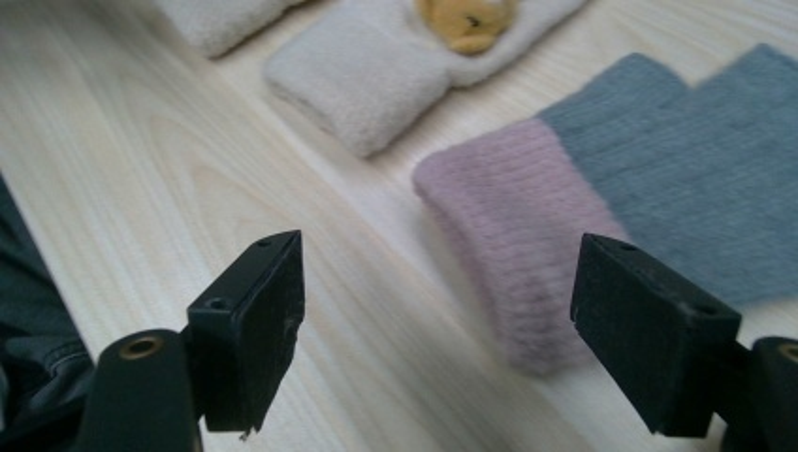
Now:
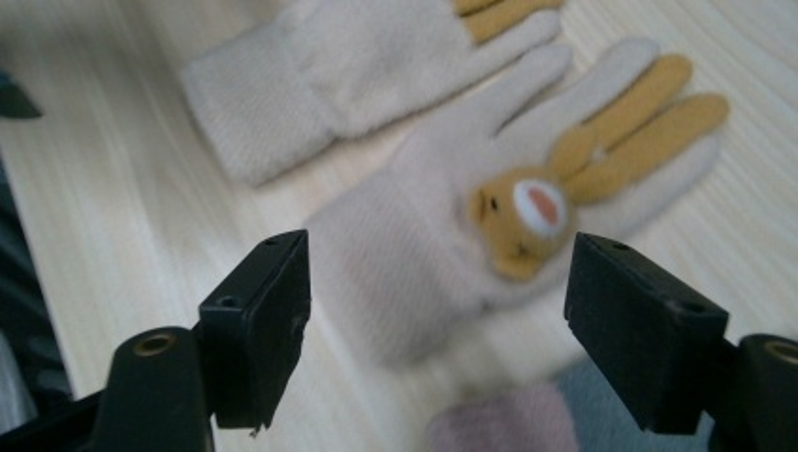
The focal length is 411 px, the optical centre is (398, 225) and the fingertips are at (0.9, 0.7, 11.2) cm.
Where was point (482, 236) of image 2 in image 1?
[434, 31]
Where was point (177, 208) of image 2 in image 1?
[142, 92]
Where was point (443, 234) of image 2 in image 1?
[398, 37]
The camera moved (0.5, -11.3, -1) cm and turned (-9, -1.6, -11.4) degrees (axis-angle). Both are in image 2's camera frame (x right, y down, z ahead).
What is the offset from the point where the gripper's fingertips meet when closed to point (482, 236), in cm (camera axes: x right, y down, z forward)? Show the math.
Match in image 1: (434, 31)
Lens distortion: small
Without the rotation = (434, 31) rotated by (9, 1.6, 11.4) degrees = (498, -42)
Shift in y = -42 − 236 = -278 px
Pixels from centre = -42 − 225 = -267 px
Depth = (focal length × move down − pixels from centre × move ahead) ÷ shift = (411 × (-11.3) − (-267) × (-1)) ÷ (-278) = (-4644.3 − 267) ÷ (-278) = -4911.3 ÷ (-278) = 17.7 cm
Right of the camera = (x − centre x) × depth ÷ focal length = (482 − 398) × 17.7 ÷ 411 = 3.6 cm
Down from the camera = (y − centre y) × depth ÷ focal length = (236 − 225) × 17.7 ÷ 411 = 0.5 cm
Offset = (right, down, depth) − fingertips = (3.6, 0.5, 17.7) − (0.9, 0.7, 11.2) = (2.7, -0.2, 6.5) cm
Would closing now pinch that exact spot? no
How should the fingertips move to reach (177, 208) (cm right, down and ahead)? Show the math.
Match in image 1: (142, 92)
Lens distortion: small
Without the rotation = (142, 92) rotated by (9, 1.6, 11.4) degrees = (178, -32)
Shift in y = -32 − 208 = -240 px
Pixels from centre = -32 − 225 = -257 px
Depth = (focal length × move down − pixels from centre × move ahead) ÷ shift = (411 × (-11.3) − (-257) × (-1)) ÷ (-240) = (-4644.3 − 257) ÷ (-240) = -4901.3 ÷ (-240) = 20.4 cm
Right of the camera = (x − centre x) × depth ÷ focal length = (177 − 398) × 20.4 ÷ 411 = -11.0 cm
Down from the camera = (y − centre y) × depth ÷ focal length = (208 − 225) × 20.4 ÷ 411 = -0.8 cm
Offset = (right, down, depth) − fingertips = (-11.0, -0.8, 20.4) − (0.9, 0.7, 11.2) = (-11.9, -1.5, 9.2) cm
Would closing now pinch that exact spot? no
